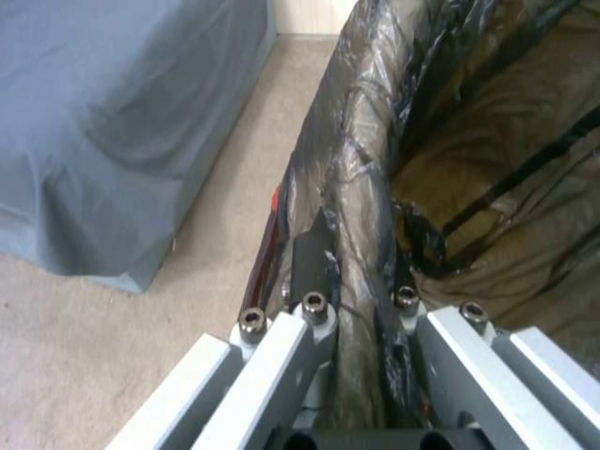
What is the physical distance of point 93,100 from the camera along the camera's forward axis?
398mm

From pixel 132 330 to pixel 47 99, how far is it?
0.312m

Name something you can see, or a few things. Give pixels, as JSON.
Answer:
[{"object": "dark bag liner", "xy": [355, 207]}]

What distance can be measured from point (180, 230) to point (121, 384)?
0.819ft

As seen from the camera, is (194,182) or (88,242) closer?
(88,242)

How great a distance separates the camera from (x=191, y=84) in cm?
55.6

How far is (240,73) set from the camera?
2.373 ft

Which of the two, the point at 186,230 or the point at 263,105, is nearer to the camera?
the point at 186,230

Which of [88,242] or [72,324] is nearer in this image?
[88,242]

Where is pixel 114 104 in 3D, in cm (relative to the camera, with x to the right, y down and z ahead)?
(-25.8, -12.8, 41.6)

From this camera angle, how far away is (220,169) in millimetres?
740

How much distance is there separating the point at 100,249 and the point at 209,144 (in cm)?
28.1

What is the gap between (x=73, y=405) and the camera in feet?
1.634

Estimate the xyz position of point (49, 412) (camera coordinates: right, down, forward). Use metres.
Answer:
(-0.416, 0.228, 0.497)

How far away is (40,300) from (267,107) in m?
0.609

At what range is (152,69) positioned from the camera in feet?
1.535

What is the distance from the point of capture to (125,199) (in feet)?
1.395

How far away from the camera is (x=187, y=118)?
55.5 centimetres
